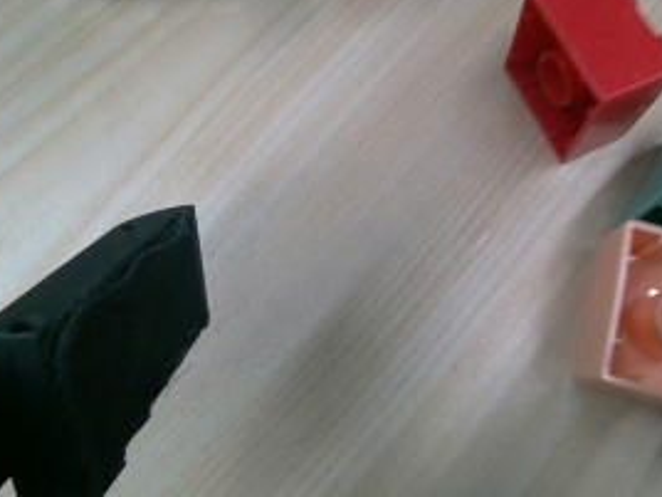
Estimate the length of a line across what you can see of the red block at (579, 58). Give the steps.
Physical size ~ 3.5 cm
Edge pixels: (521, 93), (645, 21)
Size in the image = sqrt((645 - 521)**2 + (93 - 21)**2) = 143 px
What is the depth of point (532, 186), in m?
0.135
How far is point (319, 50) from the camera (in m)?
0.148
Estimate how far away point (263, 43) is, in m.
0.149
